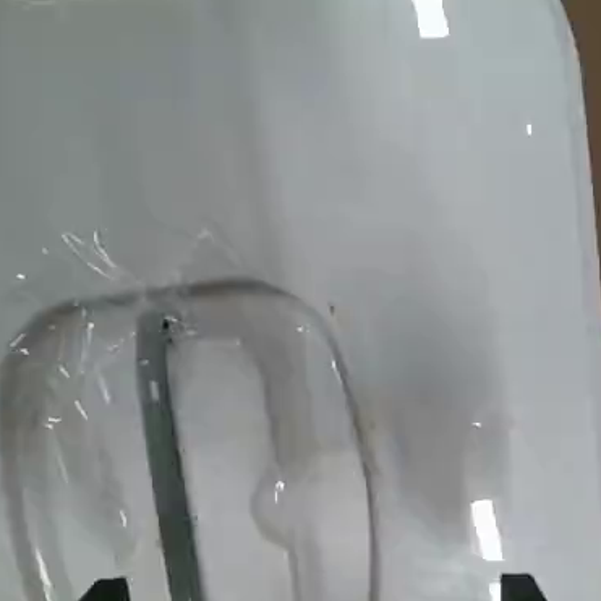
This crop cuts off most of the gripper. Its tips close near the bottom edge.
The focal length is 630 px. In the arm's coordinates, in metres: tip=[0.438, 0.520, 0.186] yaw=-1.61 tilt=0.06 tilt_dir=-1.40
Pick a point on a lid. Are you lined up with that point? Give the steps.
Lid: pixel (240, 260)
Where the gripper would land: (320, 528)
Gap right in the image ≈ -0.022 m
Gap up in the image ≈ 0.080 m
Image right, in the arm's axes = (cos(yaw), sin(yaw)) = (cos(-1.61), sin(-1.61)) = (-0.039, -0.999)
Image up, in the arm's axes = (-sin(yaw), cos(yaw)) = (0.999, -0.039)
Move = gap right × image right + gap up × image up = -0.022 × (-0.039, -0.999) + 0.080 × (0.999, -0.039) = (0.081, 0.019) m
Goal = tip + move = (0.438, 0.520) + (0.081, 0.019) = (0.519, 0.539) m
Distance to move = √(0.081² + 0.019²) = 0.083 m
Lined up (within 0.02 m)? 0.083 ≥ 0.02, so no
